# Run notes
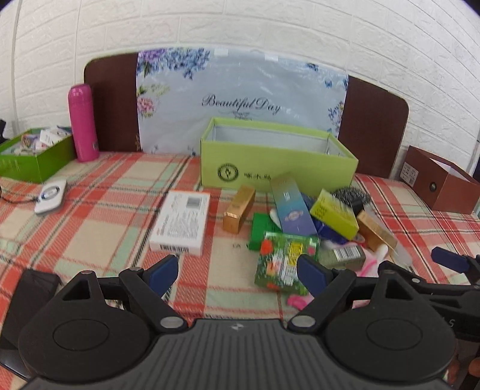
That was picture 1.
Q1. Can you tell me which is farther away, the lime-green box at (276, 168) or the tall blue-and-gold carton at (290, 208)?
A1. The lime-green box.

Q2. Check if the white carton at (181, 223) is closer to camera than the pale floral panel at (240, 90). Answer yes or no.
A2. Yes.

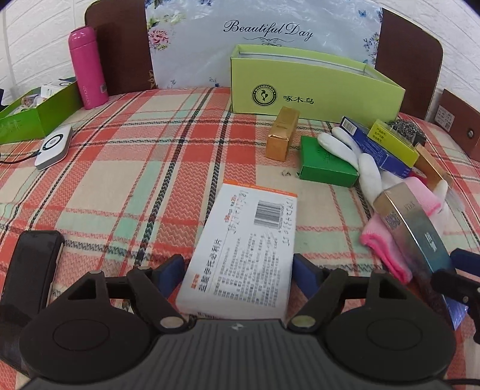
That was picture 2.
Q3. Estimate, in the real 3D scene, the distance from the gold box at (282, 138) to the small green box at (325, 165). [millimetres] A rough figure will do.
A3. 54 mm.

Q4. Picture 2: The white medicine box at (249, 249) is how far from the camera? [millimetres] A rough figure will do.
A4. 140 mm.

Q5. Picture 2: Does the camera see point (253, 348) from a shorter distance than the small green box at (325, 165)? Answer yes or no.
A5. Yes.

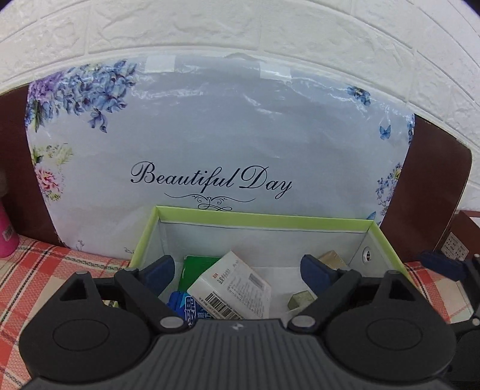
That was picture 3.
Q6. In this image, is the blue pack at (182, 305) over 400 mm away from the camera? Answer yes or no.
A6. No.

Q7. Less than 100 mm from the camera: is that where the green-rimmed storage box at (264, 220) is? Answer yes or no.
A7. No.

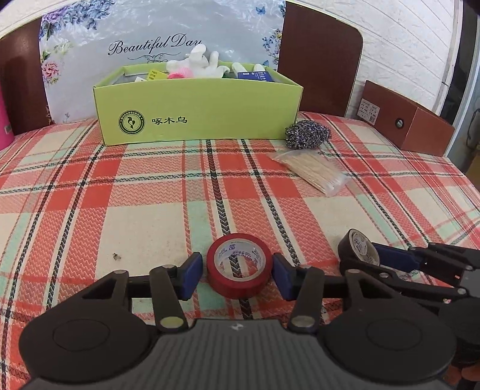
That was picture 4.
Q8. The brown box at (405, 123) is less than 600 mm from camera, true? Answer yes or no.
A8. Yes.

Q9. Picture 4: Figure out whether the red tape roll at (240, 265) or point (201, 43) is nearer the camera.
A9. The red tape roll at (240, 265).

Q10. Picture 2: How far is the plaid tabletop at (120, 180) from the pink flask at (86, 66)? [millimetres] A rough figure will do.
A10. 337 mm.

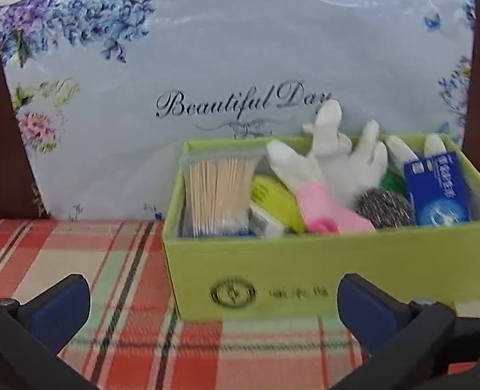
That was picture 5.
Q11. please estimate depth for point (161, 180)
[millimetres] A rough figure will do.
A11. 458 mm.

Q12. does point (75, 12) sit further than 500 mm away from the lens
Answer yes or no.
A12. No.

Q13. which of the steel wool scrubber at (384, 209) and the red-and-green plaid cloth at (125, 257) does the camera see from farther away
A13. The red-and-green plaid cloth.

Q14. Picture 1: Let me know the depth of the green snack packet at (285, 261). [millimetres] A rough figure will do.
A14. 221 mm.

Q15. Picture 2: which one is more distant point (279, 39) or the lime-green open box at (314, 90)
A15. Point (279, 39).

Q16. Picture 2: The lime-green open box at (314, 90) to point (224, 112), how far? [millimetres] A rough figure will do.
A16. 140 mm.

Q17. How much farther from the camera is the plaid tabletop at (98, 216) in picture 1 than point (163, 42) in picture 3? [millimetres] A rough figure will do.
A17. 127 mm.

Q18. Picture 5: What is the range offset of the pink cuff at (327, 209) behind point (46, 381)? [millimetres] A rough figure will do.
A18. 261 mm.

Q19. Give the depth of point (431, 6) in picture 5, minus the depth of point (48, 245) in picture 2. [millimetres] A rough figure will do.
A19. 212 mm.

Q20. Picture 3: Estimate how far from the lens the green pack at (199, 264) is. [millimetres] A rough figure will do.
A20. 270 mm.

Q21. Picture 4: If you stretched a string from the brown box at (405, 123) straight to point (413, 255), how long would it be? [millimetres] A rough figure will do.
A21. 378 mm.

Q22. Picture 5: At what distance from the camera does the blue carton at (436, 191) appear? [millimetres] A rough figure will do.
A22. 364 mm.

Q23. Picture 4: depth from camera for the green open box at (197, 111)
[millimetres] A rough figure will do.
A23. 267 mm.

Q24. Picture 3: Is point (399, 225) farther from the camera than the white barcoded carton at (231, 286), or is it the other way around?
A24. Point (399, 225).

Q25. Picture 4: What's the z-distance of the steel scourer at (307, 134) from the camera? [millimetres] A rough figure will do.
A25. 296 mm.

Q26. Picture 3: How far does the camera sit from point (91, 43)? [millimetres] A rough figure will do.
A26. 160 mm.

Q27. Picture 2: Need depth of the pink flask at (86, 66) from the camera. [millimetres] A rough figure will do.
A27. 322 mm.

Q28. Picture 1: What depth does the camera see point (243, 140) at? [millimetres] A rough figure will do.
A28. 499 mm.

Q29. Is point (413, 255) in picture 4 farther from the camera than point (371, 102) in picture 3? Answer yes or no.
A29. No.

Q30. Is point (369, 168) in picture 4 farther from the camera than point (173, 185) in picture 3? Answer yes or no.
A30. Yes.

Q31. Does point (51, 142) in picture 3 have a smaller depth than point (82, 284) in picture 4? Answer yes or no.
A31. No.

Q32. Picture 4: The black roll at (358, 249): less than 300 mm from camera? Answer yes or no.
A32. Yes.

